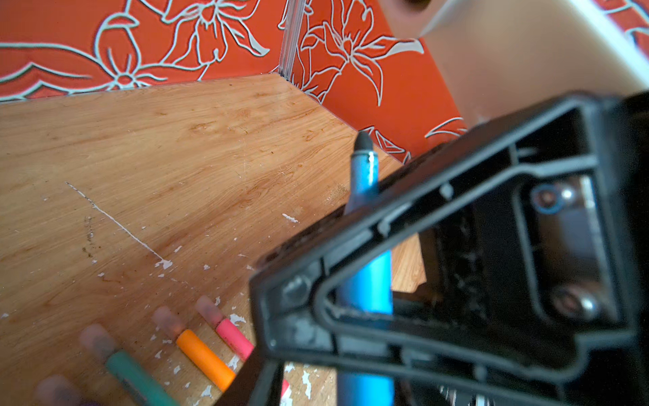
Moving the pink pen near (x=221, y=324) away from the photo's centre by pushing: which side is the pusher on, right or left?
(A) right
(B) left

(A) right

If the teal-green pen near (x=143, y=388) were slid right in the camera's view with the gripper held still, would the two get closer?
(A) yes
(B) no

(A) yes

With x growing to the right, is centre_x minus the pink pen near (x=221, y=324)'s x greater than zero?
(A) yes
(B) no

(A) yes

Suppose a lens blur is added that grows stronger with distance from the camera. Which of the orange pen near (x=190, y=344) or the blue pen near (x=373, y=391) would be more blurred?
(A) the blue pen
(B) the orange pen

(B) the orange pen

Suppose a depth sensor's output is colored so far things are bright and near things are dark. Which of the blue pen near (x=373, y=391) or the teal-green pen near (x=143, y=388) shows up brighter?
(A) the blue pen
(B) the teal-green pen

(B) the teal-green pen

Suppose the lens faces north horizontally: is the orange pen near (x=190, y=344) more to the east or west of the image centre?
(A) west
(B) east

(A) west

